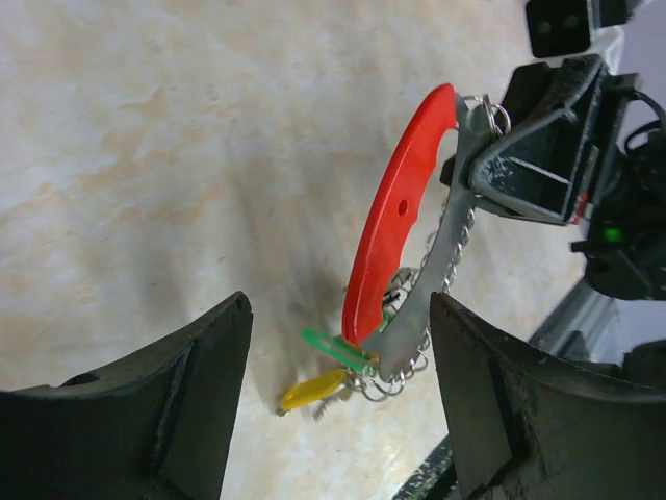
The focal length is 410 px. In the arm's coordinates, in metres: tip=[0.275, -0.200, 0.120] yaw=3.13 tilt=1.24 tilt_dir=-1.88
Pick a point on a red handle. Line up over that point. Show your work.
Red handle: at (393, 213)
Where the gripper would land: (218, 321)
Error right in the picture: about 0.019 m
Error up in the picture: about 0.036 m
Picture right, in the arm's axes = (cos(yaw), sin(yaw)) = (cos(3.13), sin(3.13)) = (-1.000, 0.012)
Picture up, in the arm's axes = (-sin(yaw), cos(yaw)) = (-0.012, -1.000)
Move = error right * picture right + error up * picture up = 0.019 * (-1.000, 0.012) + 0.036 * (-0.012, -1.000) = (-0.019, -0.036) m
New position = tip + move = (0.275, -0.200) + (-0.019, -0.036) = (0.256, -0.236) m
Distance to move = sqrt((-0.019)^2 + (-0.036)^2) = 0.041 m
Lined up before the move (within 0.02 m)? 0.041 >= 0.02, so no
